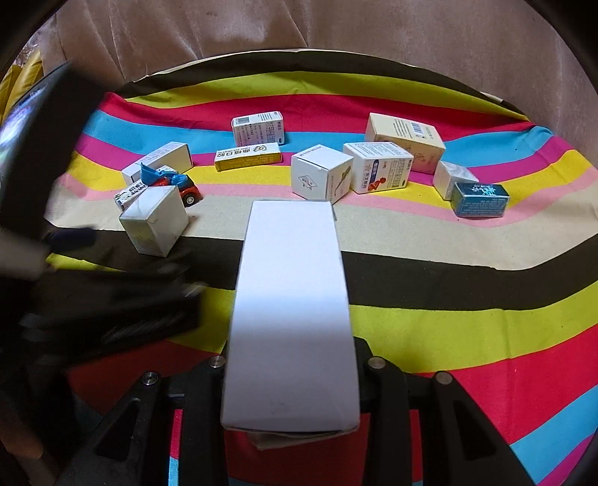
the long white box seen at [291, 368] is the destination; in depth from the camera, the blue box seen at [474, 199] goes closer
direction to move the blue box seen at [474, 199] to reach the long white box seen at [291, 368], left or right: left
To reach the striped cloth seen at [489, 301], the long white box seen at [291, 368] would have to move horizontally in the image, toward the right.
Toward the blue box seen at [474, 199], the long white box seen at [291, 368] must move in the image in this vertical direction: up.
The answer for where the striped cloth seen at [489, 301] is vertically in the image relative to the blue box seen at [474, 199] is down.
